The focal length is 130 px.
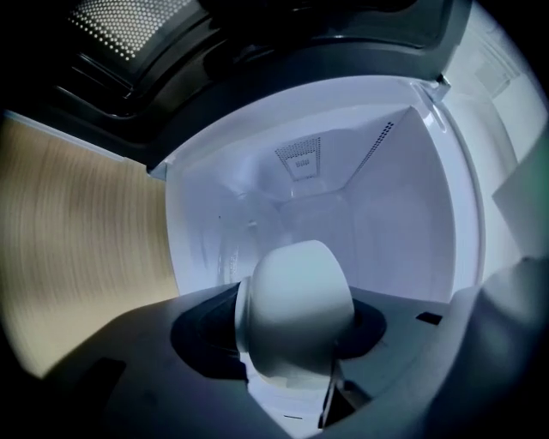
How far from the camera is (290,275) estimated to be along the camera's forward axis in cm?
8.3

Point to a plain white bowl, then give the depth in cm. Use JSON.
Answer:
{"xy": [296, 301], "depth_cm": 7.3}

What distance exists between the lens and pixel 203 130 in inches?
2.59

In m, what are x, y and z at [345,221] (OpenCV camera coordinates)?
(0.158, 0.008, 0.278)

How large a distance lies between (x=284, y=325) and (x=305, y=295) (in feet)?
0.076

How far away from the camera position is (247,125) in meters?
0.066

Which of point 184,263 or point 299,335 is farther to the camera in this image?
point 184,263

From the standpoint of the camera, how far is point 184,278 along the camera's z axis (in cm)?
9.0

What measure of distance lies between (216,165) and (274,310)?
0.112 meters

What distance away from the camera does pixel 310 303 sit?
0.071 m

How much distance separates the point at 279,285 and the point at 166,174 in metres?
0.130

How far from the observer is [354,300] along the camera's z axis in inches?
2.61

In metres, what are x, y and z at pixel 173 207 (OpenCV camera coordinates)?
(-0.086, -0.009, 0.091)

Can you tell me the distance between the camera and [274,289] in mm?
79

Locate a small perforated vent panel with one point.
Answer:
(300, 159)

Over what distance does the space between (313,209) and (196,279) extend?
269mm

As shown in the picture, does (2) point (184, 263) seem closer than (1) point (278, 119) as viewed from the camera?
No

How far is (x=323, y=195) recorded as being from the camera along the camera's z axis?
0.292 metres
